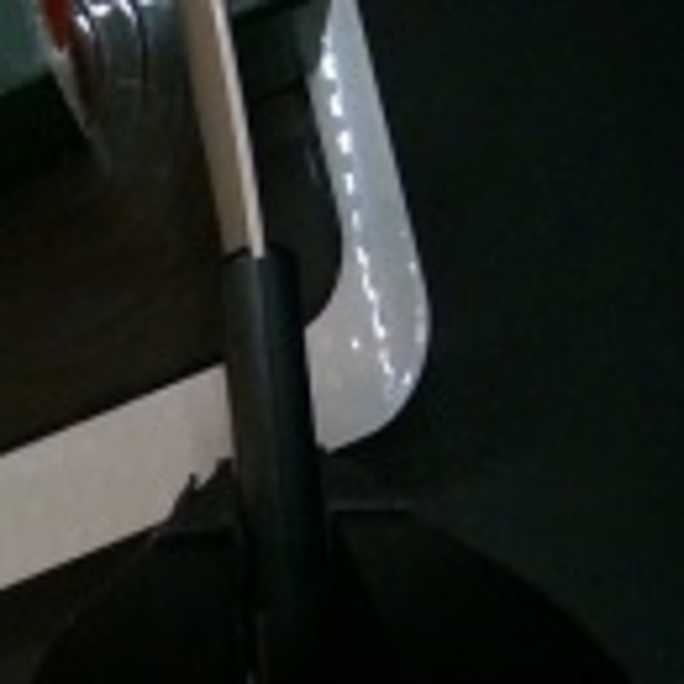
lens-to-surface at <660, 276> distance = 18.5cm.
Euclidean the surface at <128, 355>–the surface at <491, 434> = 7.6cm.
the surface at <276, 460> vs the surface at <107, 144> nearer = The surface at <276, 460>.
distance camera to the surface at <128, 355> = 16.1cm.
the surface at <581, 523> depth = 17.8cm.
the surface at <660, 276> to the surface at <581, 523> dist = 4.3cm.
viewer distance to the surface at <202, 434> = 16.0cm.
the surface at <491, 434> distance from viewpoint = 17.8cm.
